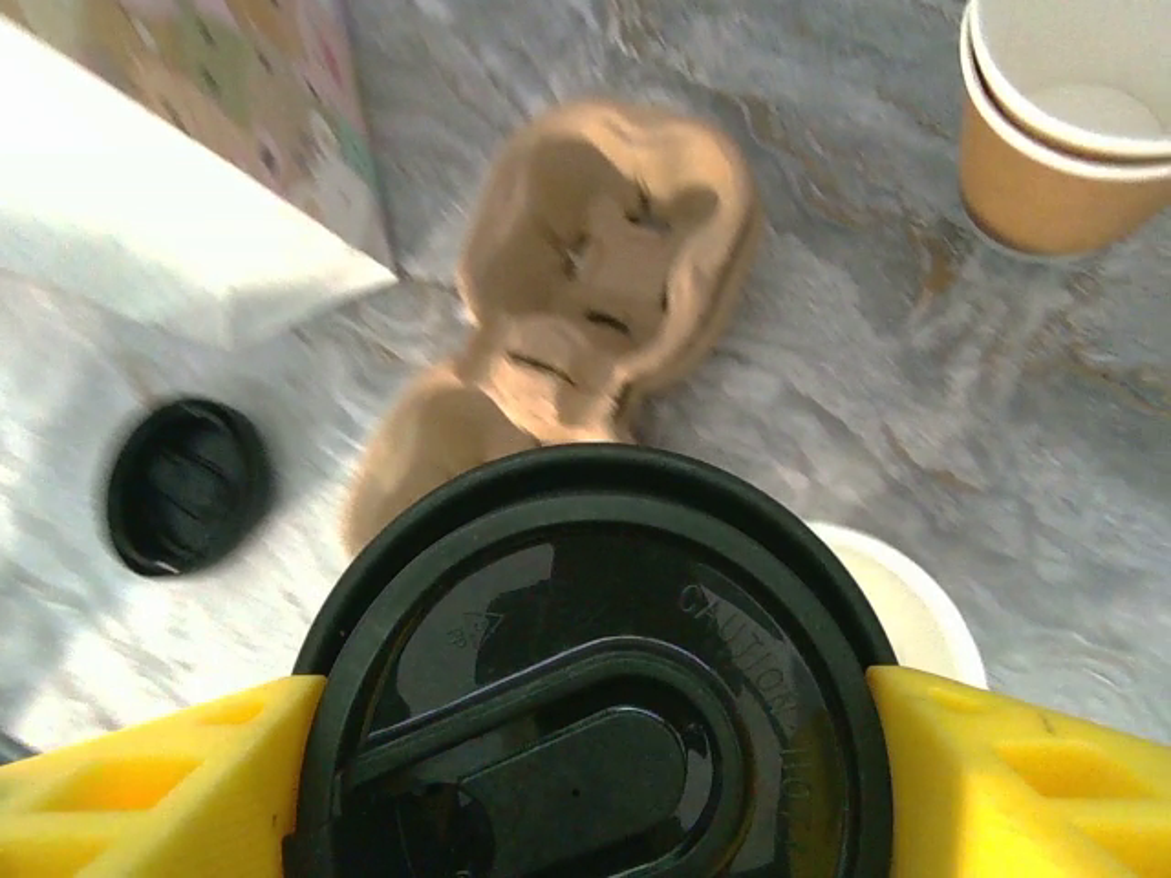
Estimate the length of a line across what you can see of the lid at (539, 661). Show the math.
Physical span: about 7.7 cm
Edges: (299, 661), (893, 661)
Span in the image = 893 - 299 = 594 px
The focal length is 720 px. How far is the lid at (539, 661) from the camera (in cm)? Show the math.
Depth = focal length * physical span / span in the image = 720 * 7.7 / 594 = 9.3 cm
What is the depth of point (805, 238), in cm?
29.7
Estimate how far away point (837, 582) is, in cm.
9.7
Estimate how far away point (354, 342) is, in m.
0.361
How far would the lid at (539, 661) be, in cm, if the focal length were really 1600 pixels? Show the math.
Depth = focal length * physical span / span in the image = 1600 * 7.7 / 594 = 20.7 cm
